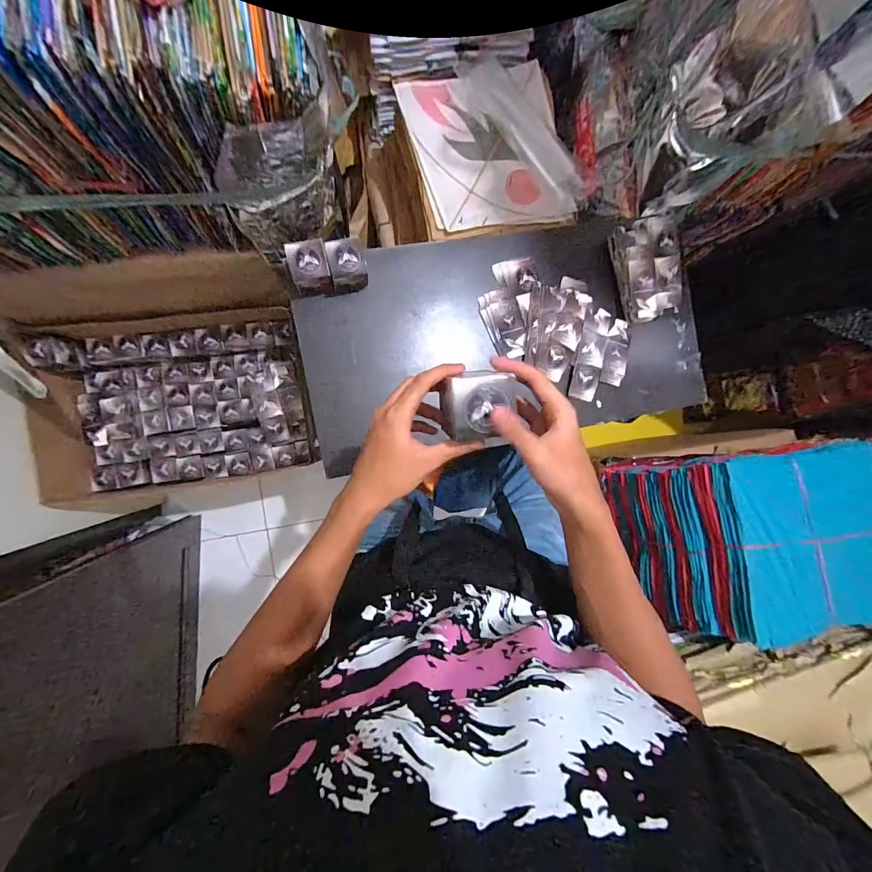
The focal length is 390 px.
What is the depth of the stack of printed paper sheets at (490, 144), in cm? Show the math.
Endpoints: (485, 61), (536, 224)
Physical span ≈ 38.0 cm
Span in the image = sqrt((536 - 485)^2 + (224 - 61)^2) = 171 px
Depth = focal length * physical span / span in the image = 390 * 38.0 / 171 = 86.7 cm
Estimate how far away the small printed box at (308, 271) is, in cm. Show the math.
Endpoints: (302, 241), (315, 296)
Physical span ≈ 9.2 cm
Span in the image = sqrt((315 - 302)^2 + (296 - 241)^2) = 57 px
Depth = focal length * physical span / span in the image = 390 * 9.2 / 57 = 62.9 cm
